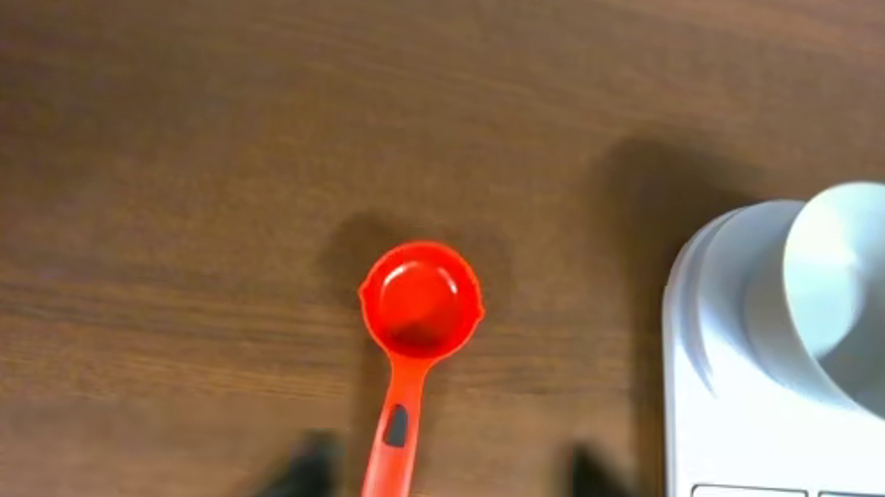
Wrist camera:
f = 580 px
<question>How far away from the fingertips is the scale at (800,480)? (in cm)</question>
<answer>28.5 cm.</answer>
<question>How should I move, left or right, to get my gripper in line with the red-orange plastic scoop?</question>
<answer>Left.</answer>
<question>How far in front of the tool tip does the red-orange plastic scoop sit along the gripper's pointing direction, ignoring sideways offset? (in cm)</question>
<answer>19.5 cm.</answer>
